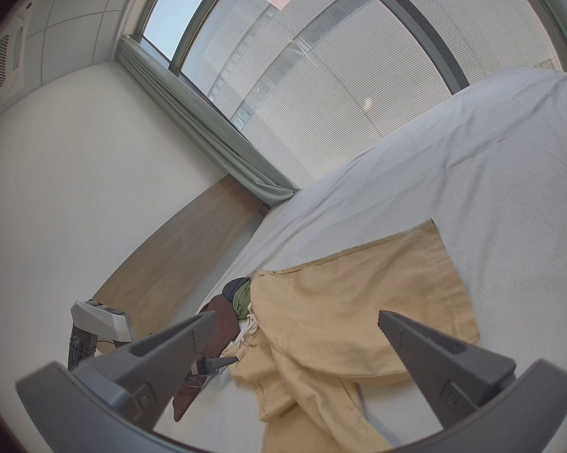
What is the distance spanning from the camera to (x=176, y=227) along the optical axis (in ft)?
3.331

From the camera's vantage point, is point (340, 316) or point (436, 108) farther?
point (436, 108)

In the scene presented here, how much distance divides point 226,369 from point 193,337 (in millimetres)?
447

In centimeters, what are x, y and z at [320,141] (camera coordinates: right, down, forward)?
(26.0, -60.4, 116.0)

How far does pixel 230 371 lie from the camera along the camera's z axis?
0.311 metres

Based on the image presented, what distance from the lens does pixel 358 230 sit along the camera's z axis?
406 millimetres

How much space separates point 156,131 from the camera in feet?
3.717

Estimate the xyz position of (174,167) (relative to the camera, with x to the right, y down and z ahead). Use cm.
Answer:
(-80.5, -42.8, 115.0)

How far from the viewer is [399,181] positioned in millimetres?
415

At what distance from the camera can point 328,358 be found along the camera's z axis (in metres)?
0.191

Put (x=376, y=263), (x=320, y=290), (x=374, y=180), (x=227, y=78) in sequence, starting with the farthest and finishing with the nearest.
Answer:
1. (x=227, y=78)
2. (x=374, y=180)
3. (x=320, y=290)
4. (x=376, y=263)

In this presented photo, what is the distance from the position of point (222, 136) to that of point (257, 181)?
43.2 cm

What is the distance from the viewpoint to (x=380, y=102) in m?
0.831

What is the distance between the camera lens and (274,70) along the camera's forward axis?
951 mm

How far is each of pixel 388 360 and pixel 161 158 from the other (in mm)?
1540

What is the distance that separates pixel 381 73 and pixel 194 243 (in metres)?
1.528

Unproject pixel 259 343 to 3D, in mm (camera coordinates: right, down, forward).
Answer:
(-50, 231, 310)

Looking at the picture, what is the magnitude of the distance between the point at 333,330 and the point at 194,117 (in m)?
1.560

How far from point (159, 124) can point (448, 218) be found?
181.0cm

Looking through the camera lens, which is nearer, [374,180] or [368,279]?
[368,279]

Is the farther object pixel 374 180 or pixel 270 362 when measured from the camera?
pixel 374 180

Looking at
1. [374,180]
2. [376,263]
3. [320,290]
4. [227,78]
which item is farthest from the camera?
[227,78]

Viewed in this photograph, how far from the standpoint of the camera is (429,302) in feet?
0.514
